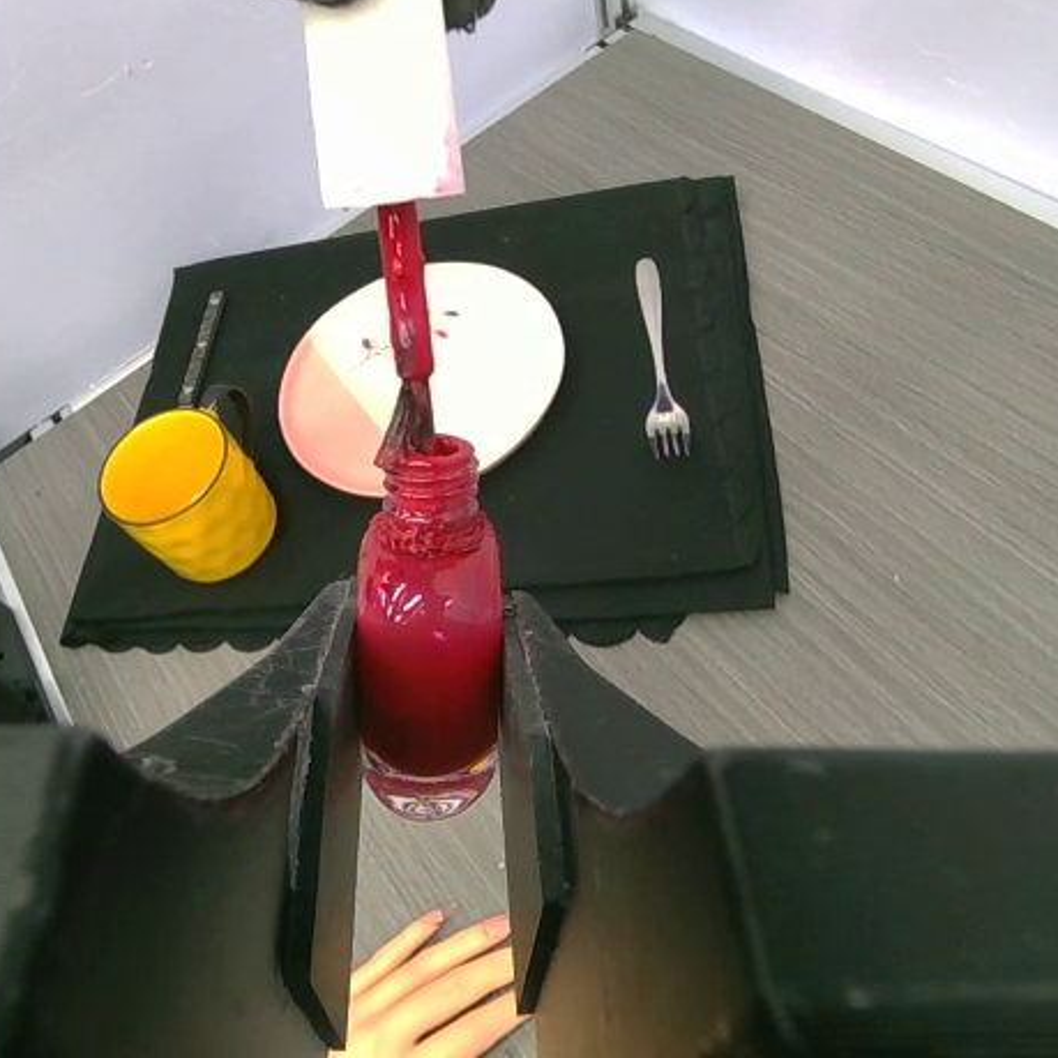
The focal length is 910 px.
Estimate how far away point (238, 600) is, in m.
0.586
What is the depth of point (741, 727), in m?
0.472
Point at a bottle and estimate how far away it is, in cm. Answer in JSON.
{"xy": [432, 549], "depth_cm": 11.5}
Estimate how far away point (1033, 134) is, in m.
0.600
